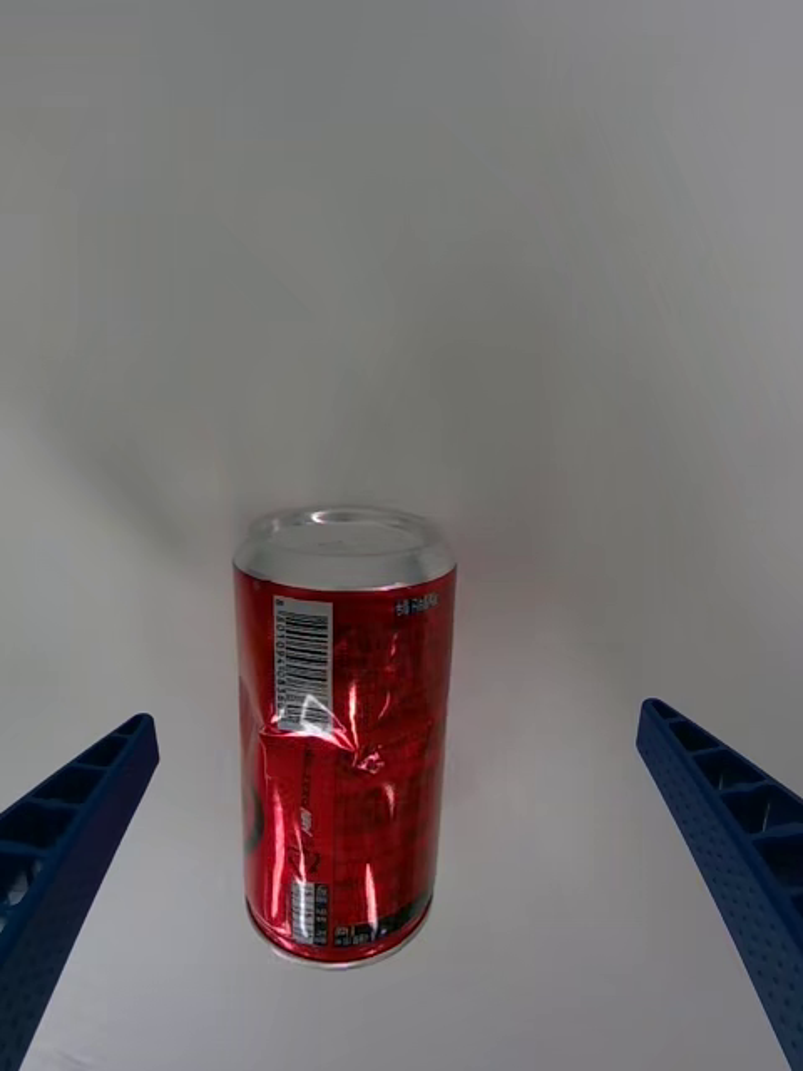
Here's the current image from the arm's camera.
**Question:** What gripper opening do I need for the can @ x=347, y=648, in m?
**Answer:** 0.048m.

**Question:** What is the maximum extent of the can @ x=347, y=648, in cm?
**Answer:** 11.3cm.

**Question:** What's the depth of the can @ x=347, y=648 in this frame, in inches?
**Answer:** 5.3in.

